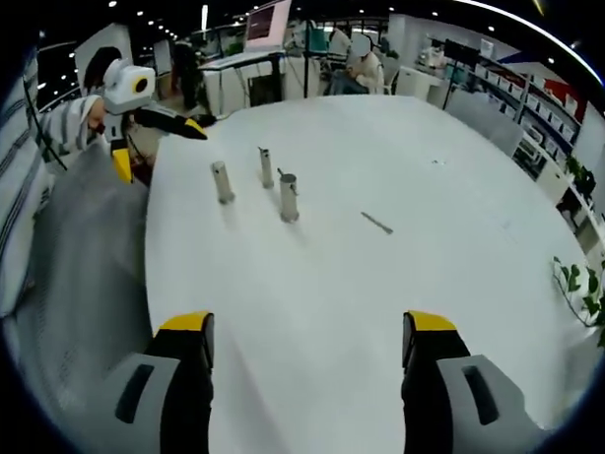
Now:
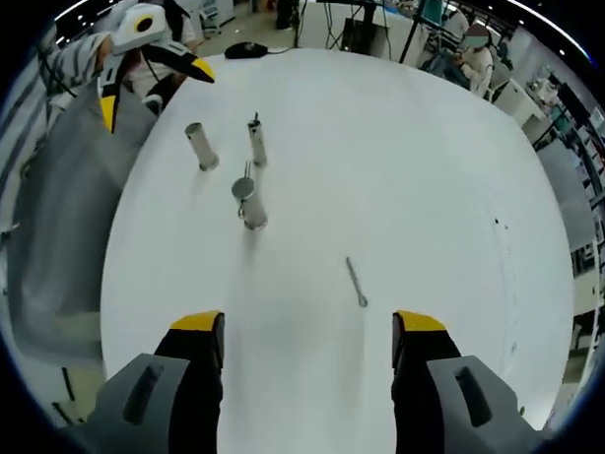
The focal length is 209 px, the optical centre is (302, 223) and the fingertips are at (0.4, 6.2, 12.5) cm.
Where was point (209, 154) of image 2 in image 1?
[228, 189]
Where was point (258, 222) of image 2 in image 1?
[293, 217]
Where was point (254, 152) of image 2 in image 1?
[264, 175]
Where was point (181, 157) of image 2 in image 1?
[196, 204]
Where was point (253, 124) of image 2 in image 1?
[265, 150]
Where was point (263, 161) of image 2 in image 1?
[270, 183]
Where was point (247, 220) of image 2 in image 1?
[286, 215]
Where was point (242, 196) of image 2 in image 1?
[290, 182]
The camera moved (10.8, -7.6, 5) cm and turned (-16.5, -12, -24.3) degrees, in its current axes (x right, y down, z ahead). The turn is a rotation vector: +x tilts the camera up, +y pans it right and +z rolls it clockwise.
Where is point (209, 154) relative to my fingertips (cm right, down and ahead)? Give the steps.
Match in image 1: (228, 189)
Lens distortion: too large to triangulate
Depth by eye ≈ 22.0 cm
Right of the camera ≈ -10.9 cm
Down from the camera ≈ -8.1 cm
From the fingertips = (right, down, depth) - fingertips = (-10.9, -8.1, 22.0) - (0.4, 6.2, 12.5) = (-11.3, -14.3, 9.5) cm
Between the fingers? no
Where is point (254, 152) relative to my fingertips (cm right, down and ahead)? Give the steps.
Match in image 1: (264, 175)
Lens distortion: small
Corrected for the turn = (264, 175) rotated by (16.5, 12, 24.3) degrees = (345, 104)
Disparity in x = 345 - 254 = 91 px
Pixels from centre = 345 - 302 = 43 px
Depth = (focal length * move right - pixels from centre * move ahead) / disparity = (209 * 10.8 - 43 * 5) / 91 = (2257.2 - 215) / 91 = 2042.2 / 91 = 22.4 cm
Right of the camera ≈ -5.4 cm
Down from the camera ≈ -8.1 cm
From the fingertips = (right, down, depth) - fingertips = (-5.4, -8.1, 22.4) - (0.4, 6.2, 12.5) = (-5.8, -14.3, 9.9) cm
Between the fingers? no
